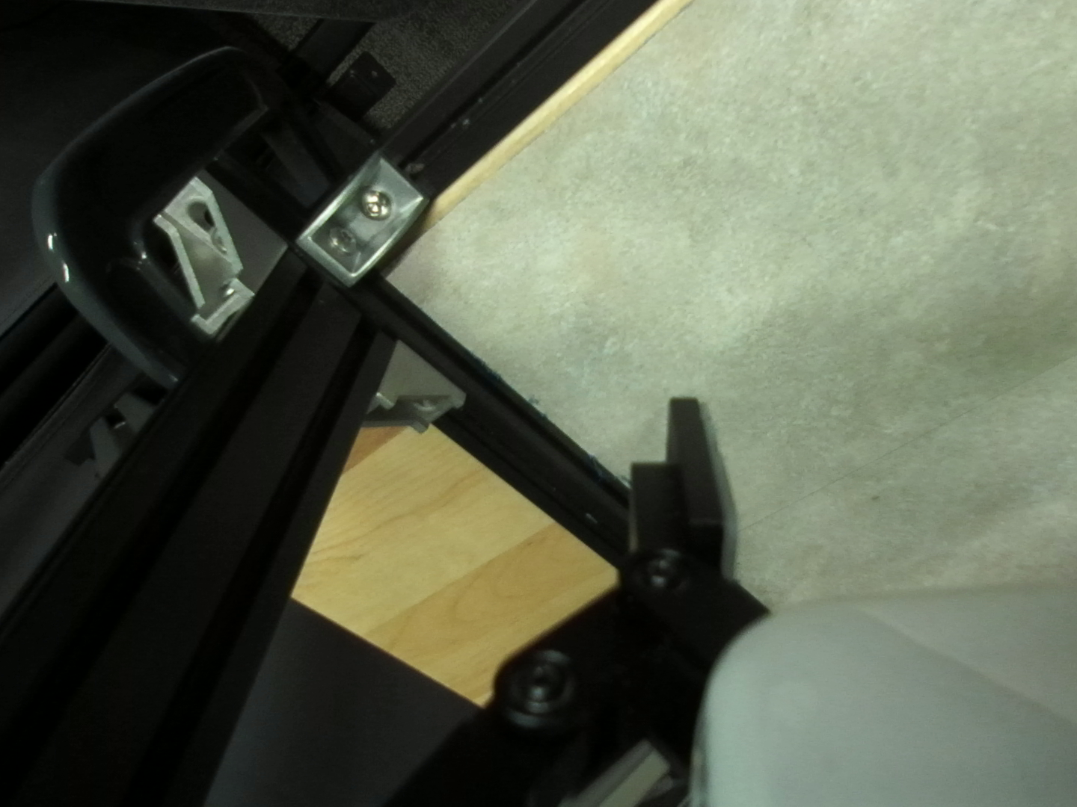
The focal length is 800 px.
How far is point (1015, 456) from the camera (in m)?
0.294
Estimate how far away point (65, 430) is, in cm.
54.1
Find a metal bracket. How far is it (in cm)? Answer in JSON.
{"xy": [373, 208], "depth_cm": 22.9}
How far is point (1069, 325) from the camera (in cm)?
25.8
